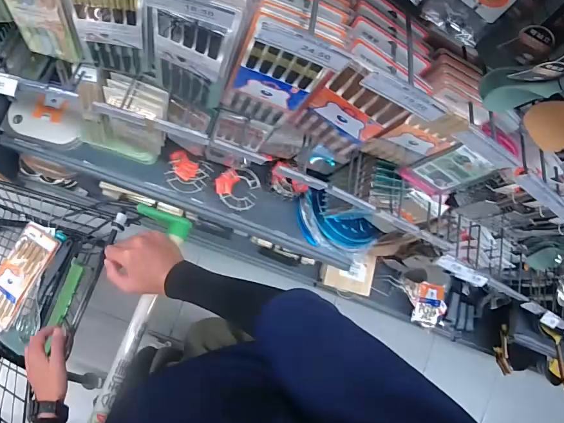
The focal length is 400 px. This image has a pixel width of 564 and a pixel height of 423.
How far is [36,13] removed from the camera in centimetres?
47.9

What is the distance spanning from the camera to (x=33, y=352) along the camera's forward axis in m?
0.504

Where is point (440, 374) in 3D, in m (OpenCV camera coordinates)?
(0.935, 0.852, 1.965)

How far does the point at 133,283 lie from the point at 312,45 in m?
0.388

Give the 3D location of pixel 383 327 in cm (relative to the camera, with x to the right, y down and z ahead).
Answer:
(47.5, 49.8, 170.0)

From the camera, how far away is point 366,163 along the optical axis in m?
0.972

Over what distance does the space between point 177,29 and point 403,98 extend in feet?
0.979

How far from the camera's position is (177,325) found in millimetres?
1470

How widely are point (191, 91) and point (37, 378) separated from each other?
21.59 inches

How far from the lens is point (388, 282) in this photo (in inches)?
64.05

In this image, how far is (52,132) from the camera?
1.053 meters

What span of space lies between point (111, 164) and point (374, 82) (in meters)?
0.912

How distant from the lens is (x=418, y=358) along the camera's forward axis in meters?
1.866

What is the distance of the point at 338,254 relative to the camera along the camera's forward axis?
130.3 cm

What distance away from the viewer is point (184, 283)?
53.4 centimetres

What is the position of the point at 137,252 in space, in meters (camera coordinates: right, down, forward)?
(-0.198, 0.056, 0.521)
